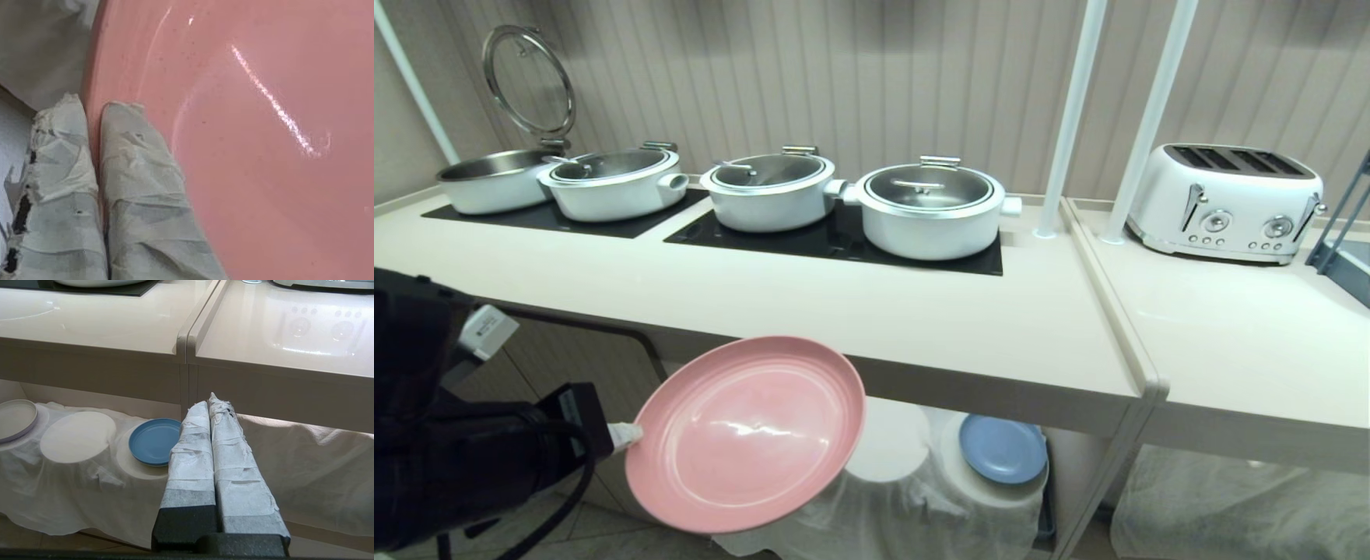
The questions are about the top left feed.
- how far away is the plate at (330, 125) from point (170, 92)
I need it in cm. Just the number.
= 6.0
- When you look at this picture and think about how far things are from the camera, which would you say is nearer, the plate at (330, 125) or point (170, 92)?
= point (170, 92)
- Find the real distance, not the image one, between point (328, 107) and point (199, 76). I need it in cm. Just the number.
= 4.9
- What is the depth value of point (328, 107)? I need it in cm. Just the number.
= 20.6
